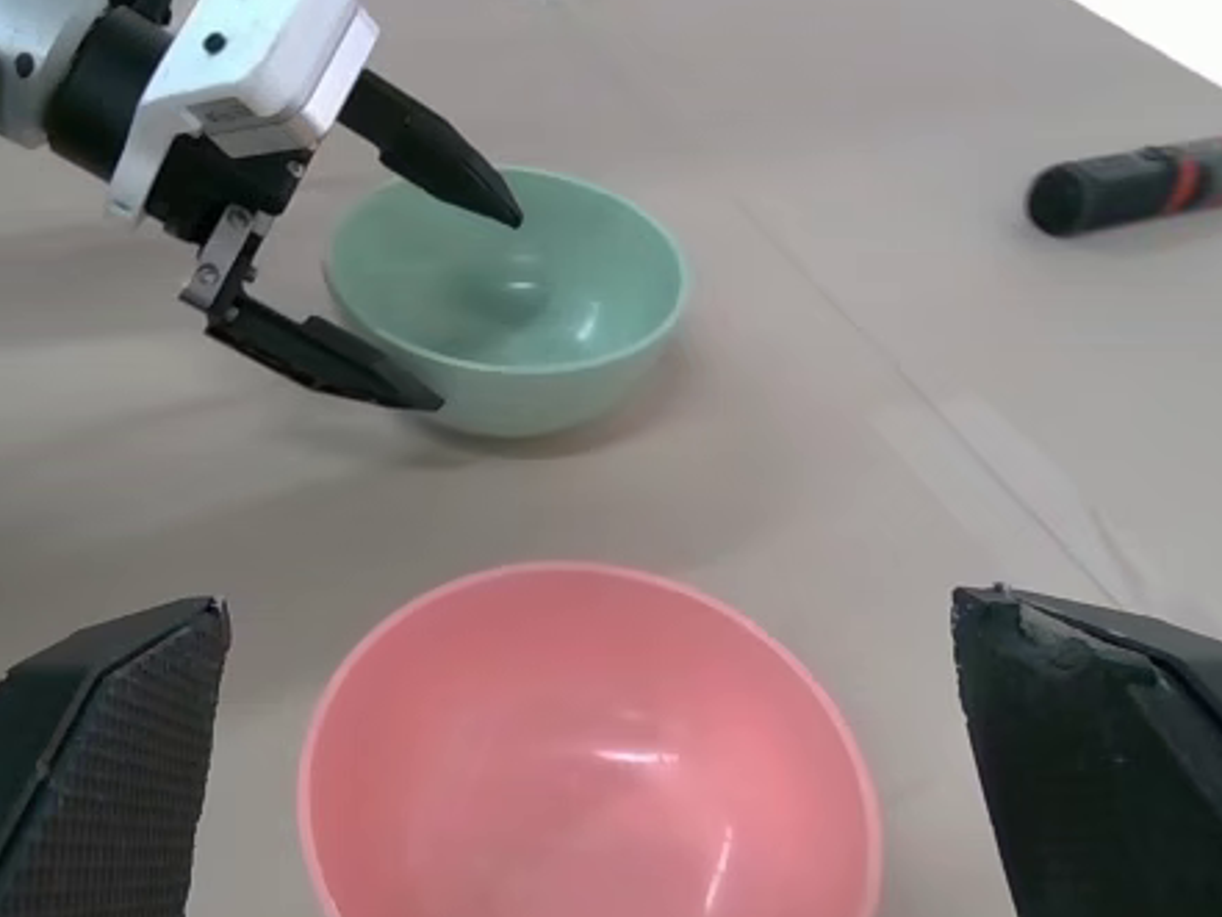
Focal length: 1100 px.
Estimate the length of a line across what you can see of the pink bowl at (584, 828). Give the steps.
Actual span ≈ 13.3 cm
Opposite edges: (303, 828), (879, 828)
Span in the image = 879 − 303 = 576 px
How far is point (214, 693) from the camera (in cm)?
9.9
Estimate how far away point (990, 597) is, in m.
0.097
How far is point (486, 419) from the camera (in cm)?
38.6
